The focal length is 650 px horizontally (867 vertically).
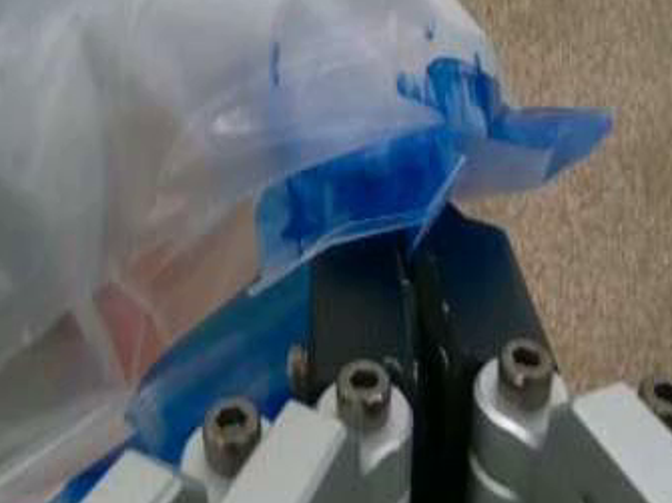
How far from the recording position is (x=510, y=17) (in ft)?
1.35

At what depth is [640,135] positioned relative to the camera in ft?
1.28

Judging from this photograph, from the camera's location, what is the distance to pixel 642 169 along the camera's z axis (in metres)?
0.38

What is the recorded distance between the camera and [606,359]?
34.1cm

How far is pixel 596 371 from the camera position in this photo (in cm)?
33.8

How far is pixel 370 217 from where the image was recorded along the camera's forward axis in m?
0.12

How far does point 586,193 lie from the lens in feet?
1.22
